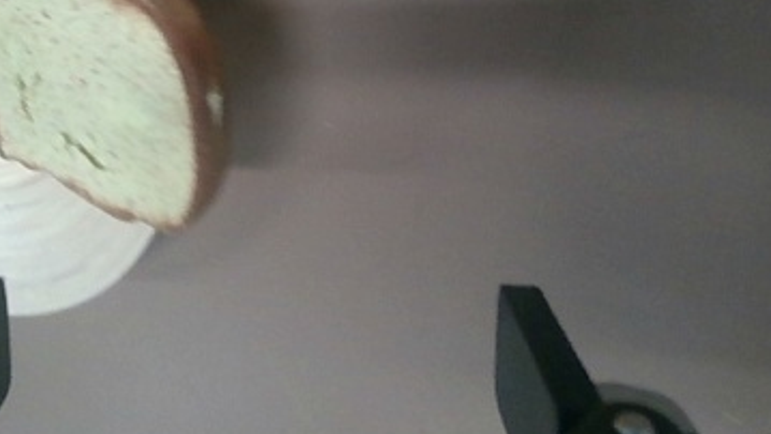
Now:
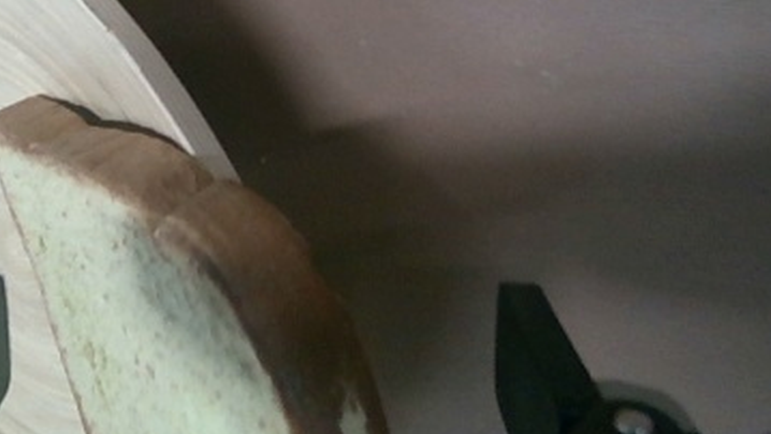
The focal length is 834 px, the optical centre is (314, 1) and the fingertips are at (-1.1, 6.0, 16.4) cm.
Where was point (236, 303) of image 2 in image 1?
[165, 34]
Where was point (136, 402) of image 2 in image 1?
[62, 105]
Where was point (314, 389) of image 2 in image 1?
[197, 81]
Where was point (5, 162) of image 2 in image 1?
out of view
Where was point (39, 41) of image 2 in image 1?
out of view
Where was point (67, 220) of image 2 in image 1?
out of view
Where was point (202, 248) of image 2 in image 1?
[150, 6]
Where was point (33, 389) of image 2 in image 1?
out of view
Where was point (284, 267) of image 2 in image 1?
[189, 20]
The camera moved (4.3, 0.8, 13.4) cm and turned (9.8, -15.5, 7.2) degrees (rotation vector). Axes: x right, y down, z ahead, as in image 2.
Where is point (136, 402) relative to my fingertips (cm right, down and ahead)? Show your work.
Same point in image 1: (62, 105)
Lens distortion: small
Corrected for the turn = (62, 105) rotated by (-9.8, 15.5, -7.2) degrees = (314, 264)
Shift in x = 314 - 136 = 178 px
Pixels from centre = 314 - 314 = 0 px
Depth = (focal length * move right - pixels from centre * move ahead) / shift = (834 * 4.3 - 0 * 13.4) / 178 = (3586.2 - 0) / 178 = 3586.2 / 178 = 20.1 cm
Right of the camera = (x - centre x) * depth / focal length = (136 - 314) * 20.1 / 834 = -4.3 cm
Down from the camera = (y - centre y) * depth / focal length = (402 - 1) * 20.1 / 834 = 9.7 cm
From the fingertips = (right, down, depth) - fingertips = (-4.3, 9.7, 20.1) - (-1.1, 6.0, 16.4) = (-3.2, 3.7, 3.7) cm
Would closing now pinch that exact spot? no
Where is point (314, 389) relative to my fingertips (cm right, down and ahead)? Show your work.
Same point in image 1: (197, 81)
Lens distortion: small
Corrected for the turn = (197, 81) rotated by (-9.8, 15.5, -7.2) degrees = (445, 230)
Shift in y = 230 - 389 = -159 px
Pixels from centre = 230 - 1 = 229 px
Depth = (focal length * move down - pixels from centre * move ahead) / shift = (834 * 0.8 - 229 * 13.4) / (-159) = (667.2 - 3068.6) / (-159) = -2401.4 / (-159) = 15.1 cm
Right of the camera = (x - centre x) * depth / focal length = (314 - 314) * 15.1 / 834 = 0.0 cm
Down from the camera = (y - centre y) * depth / focal length = (389 - 1) * 15.1 / 834 = 7.0 cm
From the fingertips = (right, down, depth) - fingertips = (0.0, 7.0, 15.1) - (-1.1, 6.0, 16.4) = (1.1, 1.0, -1.3) cm
Would closing now pinch that exact spot? yes
